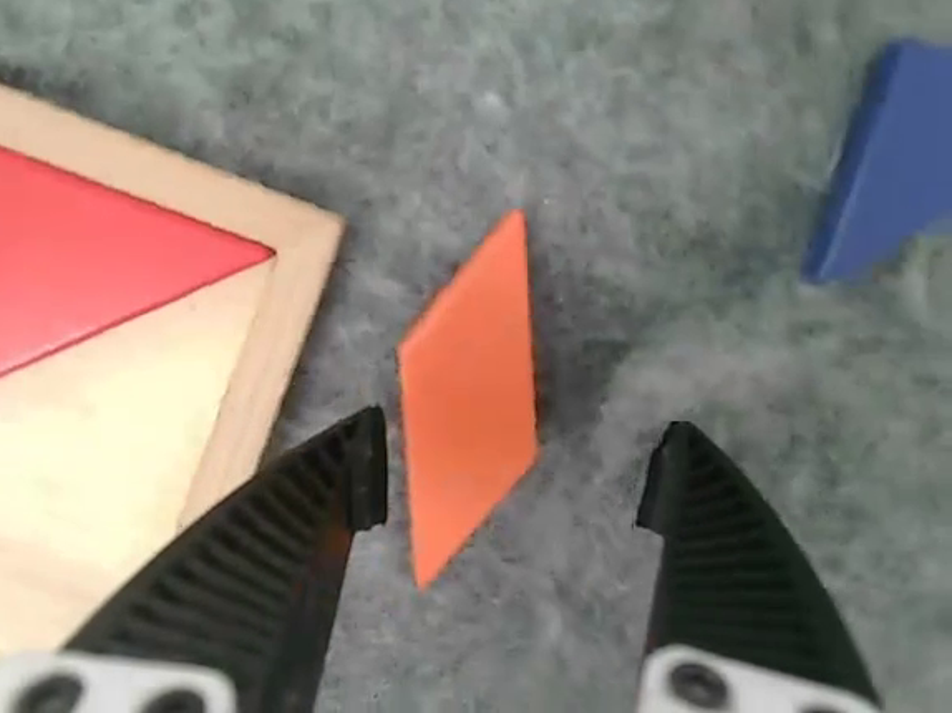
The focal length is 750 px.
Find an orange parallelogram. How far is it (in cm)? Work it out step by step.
Position in the image: (470, 398)
Edge pixels: (400, 402), (534, 395)
Apparent size = sqrt((534 - 400)^2 + (402 - 395)^2) = 134 px
Real size: about 2.6 cm
Distance from the camera = focal length * real size / apparent size = 750 * 2.6 / 134 = 14.6 cm
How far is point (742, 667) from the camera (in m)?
0.07
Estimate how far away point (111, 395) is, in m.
0.15
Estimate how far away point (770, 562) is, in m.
0.09
